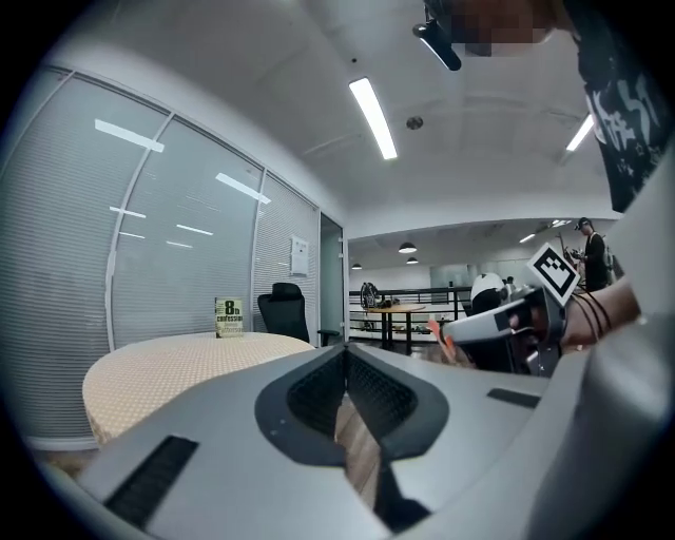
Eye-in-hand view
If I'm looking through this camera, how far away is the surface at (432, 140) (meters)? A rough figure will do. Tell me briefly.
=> In this image, the depth of the surface at (432, 140) is roughly 2.1 meters.
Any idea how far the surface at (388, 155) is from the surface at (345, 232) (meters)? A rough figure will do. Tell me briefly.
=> Taking depth into account, the surface at (388, 155) and the surface at (345, 232) are 1.7 meters apart.
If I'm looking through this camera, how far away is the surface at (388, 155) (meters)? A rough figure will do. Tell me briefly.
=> The surface at (388, 155) sits 1.9 meters from the camera.
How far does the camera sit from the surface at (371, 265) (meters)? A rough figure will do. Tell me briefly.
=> The surface at (371, 265) sits 5.2 meters from the camera.
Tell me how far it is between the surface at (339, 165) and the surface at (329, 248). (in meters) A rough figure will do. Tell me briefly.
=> Measured point to point, the surface at (339, 165) and the surface at (329, 248) are 1.7 meters apart.
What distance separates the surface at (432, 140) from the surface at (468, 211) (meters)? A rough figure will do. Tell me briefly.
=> Taking depth into account, the surface at (432, 140) and the surface at (468, 211) are 1.4 meters apart.
